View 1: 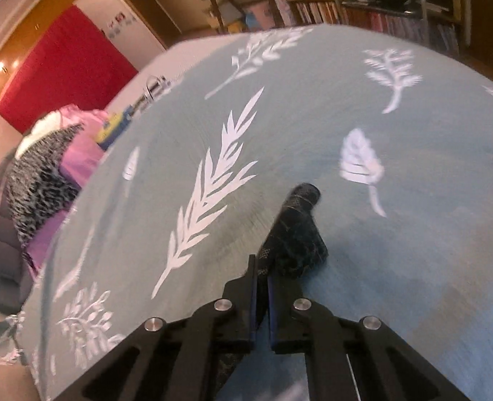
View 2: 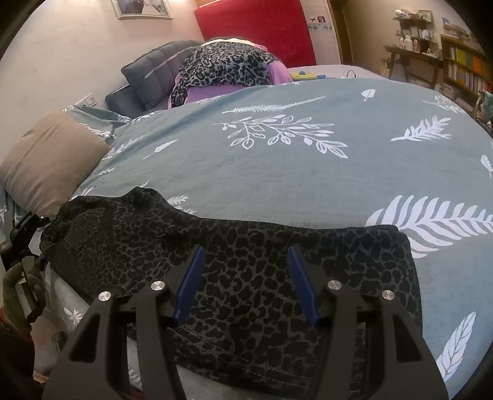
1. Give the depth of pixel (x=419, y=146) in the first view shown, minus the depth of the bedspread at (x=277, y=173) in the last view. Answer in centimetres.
-11.1
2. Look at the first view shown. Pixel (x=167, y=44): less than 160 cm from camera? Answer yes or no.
No.
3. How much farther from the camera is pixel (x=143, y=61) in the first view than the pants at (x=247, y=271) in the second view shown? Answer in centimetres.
232.3
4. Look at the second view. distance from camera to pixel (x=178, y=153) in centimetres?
40.7
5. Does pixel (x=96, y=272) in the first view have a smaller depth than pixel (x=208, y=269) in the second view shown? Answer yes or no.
No.
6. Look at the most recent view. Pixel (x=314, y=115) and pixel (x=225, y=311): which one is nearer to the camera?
pixel (x=225, y=311)
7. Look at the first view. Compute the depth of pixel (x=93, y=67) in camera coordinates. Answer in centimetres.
188.7
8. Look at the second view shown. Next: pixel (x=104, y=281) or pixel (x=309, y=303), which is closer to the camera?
pixel (x=309, y=303)
